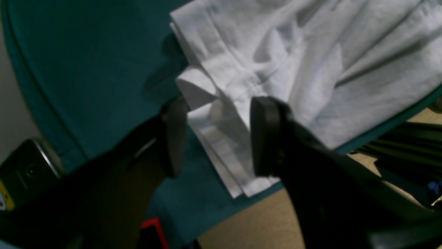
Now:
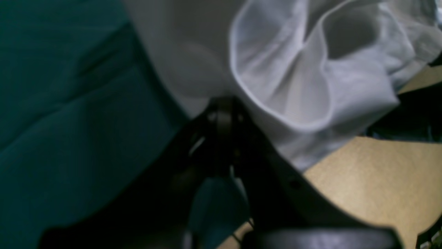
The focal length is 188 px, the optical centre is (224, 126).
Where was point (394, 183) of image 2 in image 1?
out of view
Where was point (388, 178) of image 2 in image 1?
out of view
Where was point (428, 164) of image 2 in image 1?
out of view
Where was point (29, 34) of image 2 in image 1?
out of view
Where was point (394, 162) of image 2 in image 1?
out of view
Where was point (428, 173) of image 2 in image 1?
out of view
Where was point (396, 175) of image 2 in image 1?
out of view
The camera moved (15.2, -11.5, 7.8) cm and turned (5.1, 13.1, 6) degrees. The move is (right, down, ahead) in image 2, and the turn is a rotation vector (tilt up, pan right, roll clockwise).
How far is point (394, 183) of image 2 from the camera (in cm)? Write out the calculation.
Same point in image 1: out of view, so can't triangulate
Estimated depth: about 108.7 cm
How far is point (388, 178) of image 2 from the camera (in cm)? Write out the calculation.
Same point in image 1: out of view, so can't triangulate
Estimated depth: about 108.0 cm
